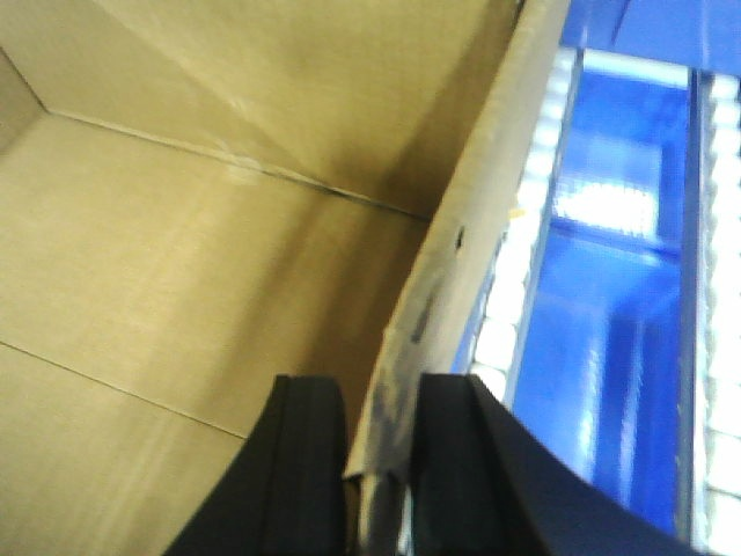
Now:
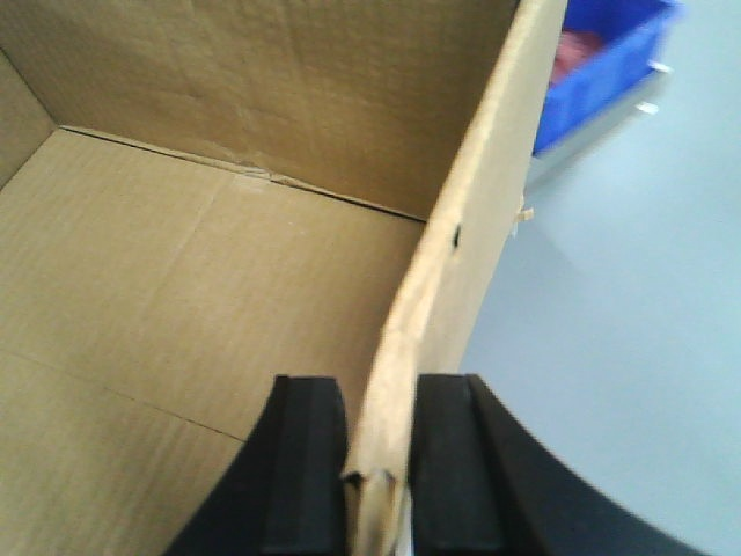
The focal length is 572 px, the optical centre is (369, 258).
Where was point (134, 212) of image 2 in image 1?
[125, 198]
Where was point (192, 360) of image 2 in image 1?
[186, 347]
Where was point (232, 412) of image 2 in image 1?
[227, 399]
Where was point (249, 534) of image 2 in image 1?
on the gripper
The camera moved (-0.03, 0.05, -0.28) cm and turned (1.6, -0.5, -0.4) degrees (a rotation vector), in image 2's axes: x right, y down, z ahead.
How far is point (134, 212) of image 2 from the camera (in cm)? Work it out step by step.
In image 1: (125, 198)
Lens distortion: small
With the camera's turn undone = (125, 198) rotated by (-1.6, 0.5, 0.4) degrees = (132, 213)
Parallax in x = 132 - 134 = -2 px, too small to triangulate
Estimated depth ~ 36.1 cm
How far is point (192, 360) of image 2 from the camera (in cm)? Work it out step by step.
In image 1: (186, 347)
Lens distortion: small
With the camera's turn undone = (186, 347) rotated by (-1.6, 0.5, 0.4) degrees = (190, 362)
Parallax in x = 190 - 192 = -2 px, too small to triangulate
Estimated depth ~ 30.8 cm
